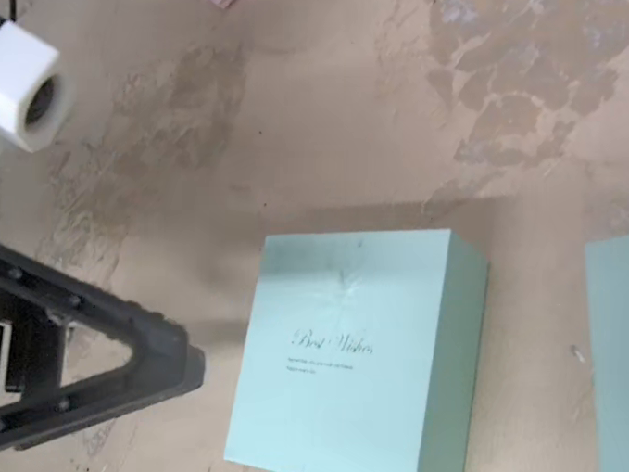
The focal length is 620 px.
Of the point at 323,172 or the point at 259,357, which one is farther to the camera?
the point at 323,172

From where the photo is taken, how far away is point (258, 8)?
40.6 cm

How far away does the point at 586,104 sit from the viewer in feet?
0.814

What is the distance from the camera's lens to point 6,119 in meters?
0.233

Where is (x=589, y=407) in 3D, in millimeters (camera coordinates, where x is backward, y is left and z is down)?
(-211, -98, 57)

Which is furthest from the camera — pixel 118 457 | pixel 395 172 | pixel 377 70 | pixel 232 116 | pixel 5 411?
pixel 232 116

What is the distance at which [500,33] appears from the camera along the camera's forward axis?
0.285 m

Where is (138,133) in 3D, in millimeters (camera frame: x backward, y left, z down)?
(-452, 120, -65)

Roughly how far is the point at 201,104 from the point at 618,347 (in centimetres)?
30.6

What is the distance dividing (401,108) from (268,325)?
0.119m

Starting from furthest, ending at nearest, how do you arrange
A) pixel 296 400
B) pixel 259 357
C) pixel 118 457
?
pixel 118 457, pixel 259 357, pixel 296 400

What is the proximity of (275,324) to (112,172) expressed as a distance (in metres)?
0.233

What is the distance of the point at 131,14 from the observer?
51.2 cm

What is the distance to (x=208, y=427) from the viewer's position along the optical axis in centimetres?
32.3

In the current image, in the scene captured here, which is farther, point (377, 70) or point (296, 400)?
point (377, 70)

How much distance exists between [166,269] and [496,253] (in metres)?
0.210

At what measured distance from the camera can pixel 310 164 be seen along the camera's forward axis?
0.336 metres

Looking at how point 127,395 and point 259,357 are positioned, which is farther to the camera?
point 259,357

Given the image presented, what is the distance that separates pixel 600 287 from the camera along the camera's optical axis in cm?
18.8

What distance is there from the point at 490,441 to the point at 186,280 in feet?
0.674

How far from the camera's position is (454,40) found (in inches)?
11.86

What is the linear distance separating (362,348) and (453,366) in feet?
0.118

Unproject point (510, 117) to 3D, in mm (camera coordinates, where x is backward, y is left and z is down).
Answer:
(-269, -86, -47)
